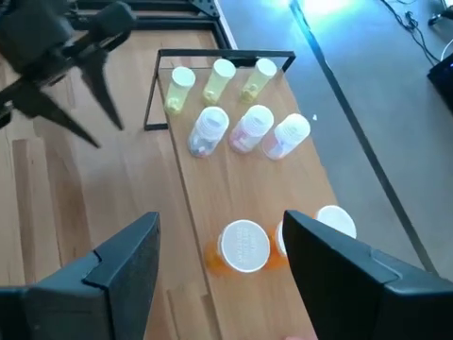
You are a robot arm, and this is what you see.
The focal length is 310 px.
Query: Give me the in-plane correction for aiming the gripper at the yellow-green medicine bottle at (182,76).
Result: 3 cm left and 3 cm up.
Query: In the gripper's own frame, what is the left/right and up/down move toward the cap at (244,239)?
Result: 3 cm right and 10 cm down.
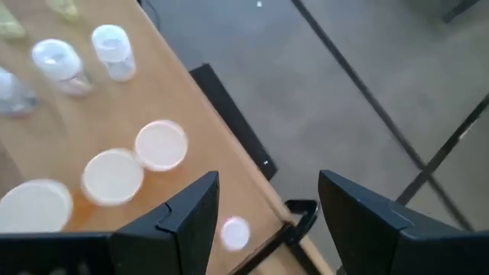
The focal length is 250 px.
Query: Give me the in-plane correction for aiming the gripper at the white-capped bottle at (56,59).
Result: 19 cm left and 4 cm up.
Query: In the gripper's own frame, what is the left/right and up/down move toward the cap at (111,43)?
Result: 14 cm left and 6 cm up.
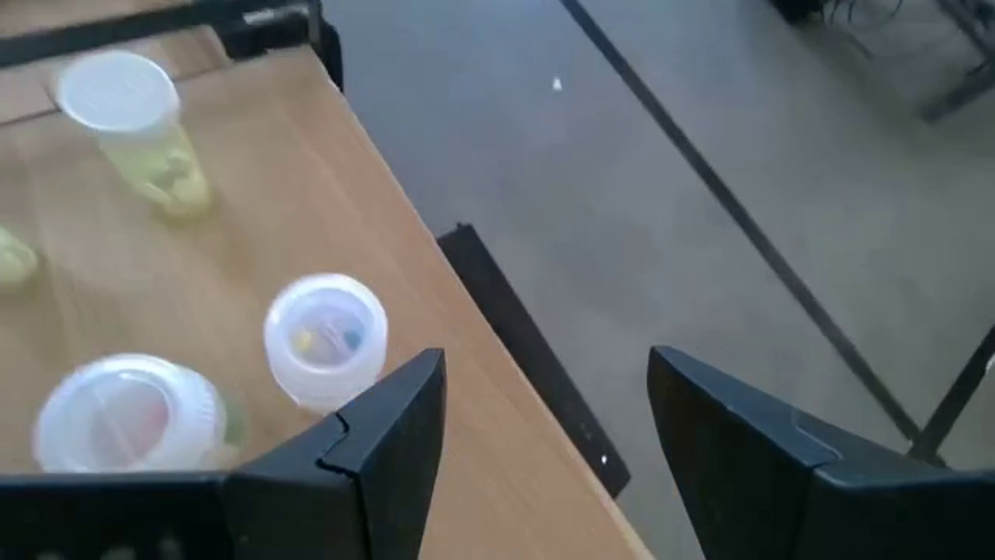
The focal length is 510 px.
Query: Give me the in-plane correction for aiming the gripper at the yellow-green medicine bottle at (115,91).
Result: 12 cm left and 6 cm up.
